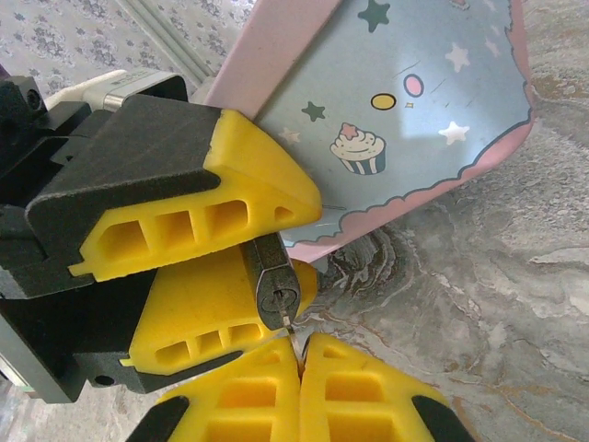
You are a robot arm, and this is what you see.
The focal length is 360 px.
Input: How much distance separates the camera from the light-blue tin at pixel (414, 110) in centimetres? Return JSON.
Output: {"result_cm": 8.8}
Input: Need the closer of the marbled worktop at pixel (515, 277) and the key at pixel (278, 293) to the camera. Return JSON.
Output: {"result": "key"}
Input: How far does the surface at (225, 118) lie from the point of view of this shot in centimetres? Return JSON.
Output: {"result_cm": 10.0}
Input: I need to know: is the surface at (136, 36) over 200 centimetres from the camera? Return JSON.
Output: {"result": false}
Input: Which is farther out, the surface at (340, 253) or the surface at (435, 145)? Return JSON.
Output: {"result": "surface at (340, 253)"}
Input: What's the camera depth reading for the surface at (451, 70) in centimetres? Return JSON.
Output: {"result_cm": 8.0}
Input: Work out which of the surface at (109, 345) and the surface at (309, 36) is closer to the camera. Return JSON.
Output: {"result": "surface at (309, 36)"}
